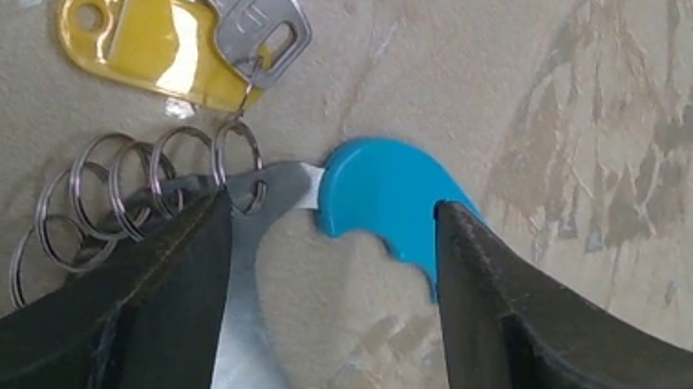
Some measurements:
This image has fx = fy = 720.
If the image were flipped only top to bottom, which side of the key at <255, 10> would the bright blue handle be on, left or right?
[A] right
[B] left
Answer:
[A] right
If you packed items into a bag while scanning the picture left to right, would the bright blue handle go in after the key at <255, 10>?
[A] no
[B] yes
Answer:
[B] yes
